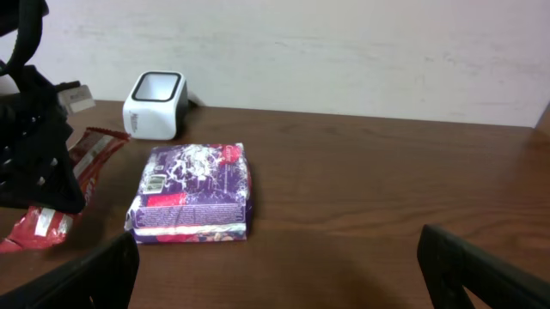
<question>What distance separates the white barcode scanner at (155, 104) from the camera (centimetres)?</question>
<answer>That's 45.4 centimetres.</answer>
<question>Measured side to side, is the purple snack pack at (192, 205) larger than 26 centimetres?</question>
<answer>No.</answer>
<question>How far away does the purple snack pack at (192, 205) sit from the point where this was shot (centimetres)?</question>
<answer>Looks like 27.0 centimetres.</answer>
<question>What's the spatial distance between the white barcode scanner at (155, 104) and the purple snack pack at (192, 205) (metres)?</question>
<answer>I'd say 0.253 metres.</answer>
